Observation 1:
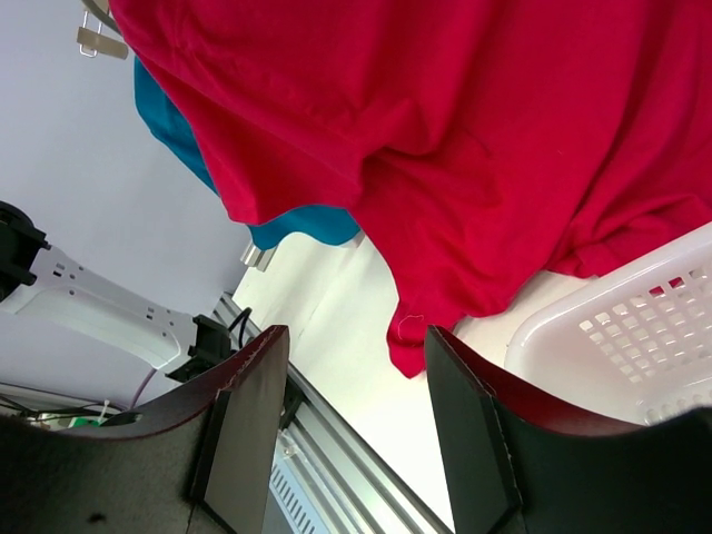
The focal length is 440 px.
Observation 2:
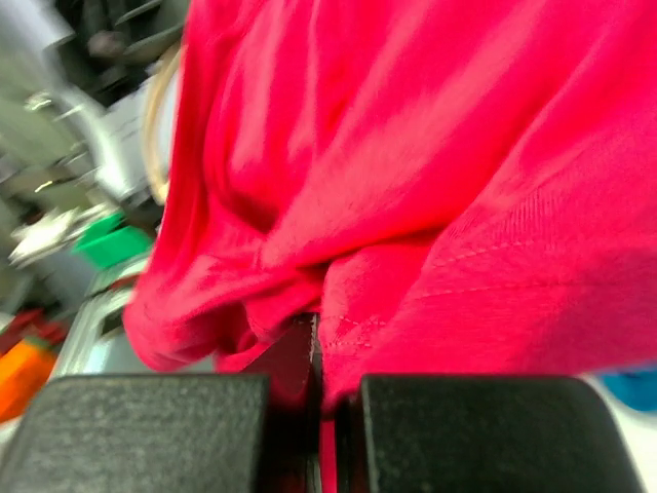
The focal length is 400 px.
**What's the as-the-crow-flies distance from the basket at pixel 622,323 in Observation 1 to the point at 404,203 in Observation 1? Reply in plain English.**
Approximately 219 mm.

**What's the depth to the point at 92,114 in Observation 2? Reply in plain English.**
Close to 437 mm.

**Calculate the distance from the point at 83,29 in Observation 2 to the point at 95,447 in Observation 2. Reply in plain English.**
Just about 422 mm.

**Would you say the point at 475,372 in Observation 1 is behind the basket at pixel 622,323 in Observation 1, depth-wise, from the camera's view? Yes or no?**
No

